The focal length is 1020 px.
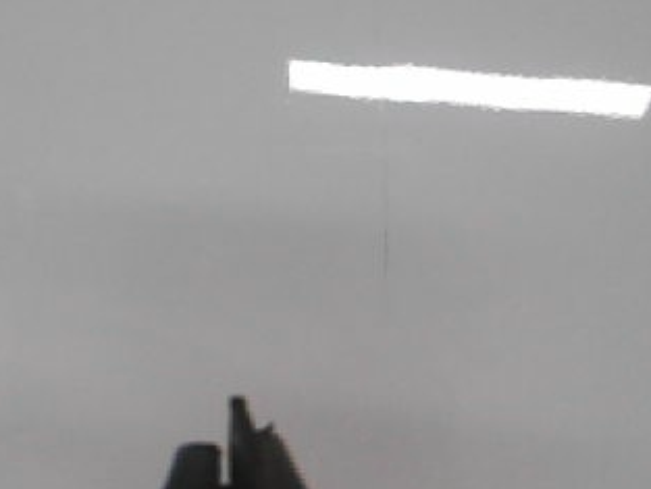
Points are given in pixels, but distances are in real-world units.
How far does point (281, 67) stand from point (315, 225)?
48mm

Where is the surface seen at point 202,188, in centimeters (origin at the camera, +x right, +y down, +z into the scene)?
(-3.7, -1.7, 30.6)

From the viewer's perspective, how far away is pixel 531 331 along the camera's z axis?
31.0 centimetres

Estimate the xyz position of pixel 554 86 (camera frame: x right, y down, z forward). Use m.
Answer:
(0.065, -0.045, 0.301)

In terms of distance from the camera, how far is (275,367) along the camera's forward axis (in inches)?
12.29

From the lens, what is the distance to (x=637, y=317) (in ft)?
1.01

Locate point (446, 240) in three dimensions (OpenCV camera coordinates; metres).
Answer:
(0.035, -0.001, 0.306)

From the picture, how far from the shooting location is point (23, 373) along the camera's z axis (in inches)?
12.29

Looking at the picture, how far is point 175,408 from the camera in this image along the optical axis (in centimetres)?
31.3

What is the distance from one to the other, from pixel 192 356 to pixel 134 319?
0.070ft

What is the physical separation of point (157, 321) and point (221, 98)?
0.07 metres

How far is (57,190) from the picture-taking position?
1.008 feet

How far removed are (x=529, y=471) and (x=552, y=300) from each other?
0.05 m

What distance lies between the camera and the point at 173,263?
30.8 cm

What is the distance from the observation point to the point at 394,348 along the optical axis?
31.1 cm

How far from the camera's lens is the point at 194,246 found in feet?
1.01

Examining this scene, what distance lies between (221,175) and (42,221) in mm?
57

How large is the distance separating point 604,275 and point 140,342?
138 millimetres
